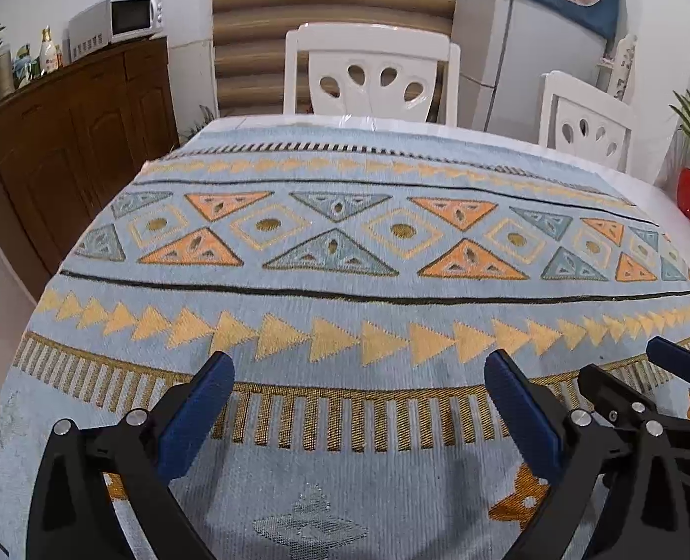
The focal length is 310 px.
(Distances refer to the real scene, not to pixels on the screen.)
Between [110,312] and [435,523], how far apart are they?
0.216 metres

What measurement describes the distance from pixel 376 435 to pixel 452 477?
0.135 ft

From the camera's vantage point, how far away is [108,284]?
17.1 centimetres

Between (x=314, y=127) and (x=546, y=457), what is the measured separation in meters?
0.451

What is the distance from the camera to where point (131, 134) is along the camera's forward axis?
102.3 cm

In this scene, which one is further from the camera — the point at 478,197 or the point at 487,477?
the point at 478,197

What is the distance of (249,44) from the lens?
1.244m

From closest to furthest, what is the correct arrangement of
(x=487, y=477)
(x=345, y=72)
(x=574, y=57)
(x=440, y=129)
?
(x=487, y=477), (x=440, y=129), (x=345, y=72), (x=574, y=57)

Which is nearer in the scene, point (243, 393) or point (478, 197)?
point (243, 393)

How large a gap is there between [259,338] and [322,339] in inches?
1.32

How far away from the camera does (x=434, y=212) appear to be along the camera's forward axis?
9.55 inches

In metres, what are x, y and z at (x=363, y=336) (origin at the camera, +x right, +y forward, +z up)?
(0.010, 0.163, -0.030)

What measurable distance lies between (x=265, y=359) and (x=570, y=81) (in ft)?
2.598

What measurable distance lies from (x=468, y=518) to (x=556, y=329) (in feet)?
0.436

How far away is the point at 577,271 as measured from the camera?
8.10 inches

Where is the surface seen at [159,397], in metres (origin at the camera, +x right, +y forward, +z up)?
(-0.094, 0.127, -0.060)

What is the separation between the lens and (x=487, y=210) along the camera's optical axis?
0.813 feet

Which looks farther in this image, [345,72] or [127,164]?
[127,164]

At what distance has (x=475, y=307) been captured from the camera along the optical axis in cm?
18.0

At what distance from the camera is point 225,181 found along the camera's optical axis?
26.4cm

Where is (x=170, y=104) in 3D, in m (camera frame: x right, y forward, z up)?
(-0.959, 1.264, 0.931)

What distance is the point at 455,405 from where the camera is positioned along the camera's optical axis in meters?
0.136

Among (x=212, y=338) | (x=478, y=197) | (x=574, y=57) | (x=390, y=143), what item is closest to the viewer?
(x=212, y=338)
